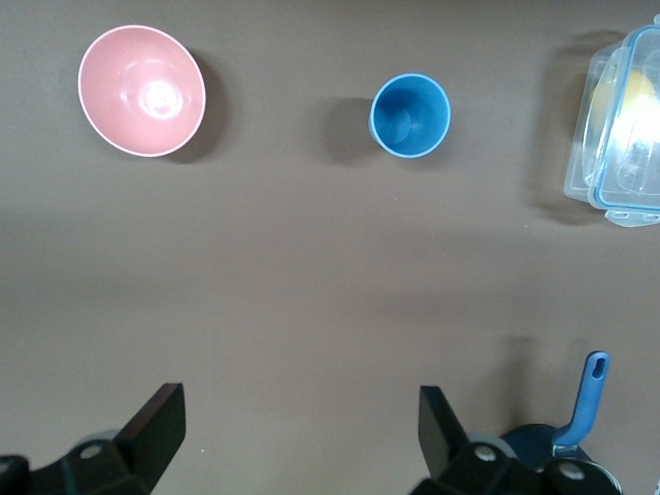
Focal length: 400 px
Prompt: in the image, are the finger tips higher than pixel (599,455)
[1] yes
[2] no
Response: 1

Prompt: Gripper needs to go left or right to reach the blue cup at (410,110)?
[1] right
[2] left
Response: 1

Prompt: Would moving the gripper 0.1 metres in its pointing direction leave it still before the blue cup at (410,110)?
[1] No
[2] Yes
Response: 2

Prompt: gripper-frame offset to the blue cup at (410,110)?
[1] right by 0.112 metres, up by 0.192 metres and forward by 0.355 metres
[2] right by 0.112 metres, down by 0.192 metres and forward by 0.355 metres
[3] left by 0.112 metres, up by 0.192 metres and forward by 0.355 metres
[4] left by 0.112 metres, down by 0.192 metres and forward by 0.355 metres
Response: 1

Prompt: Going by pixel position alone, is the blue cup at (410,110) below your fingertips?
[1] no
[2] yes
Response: 1

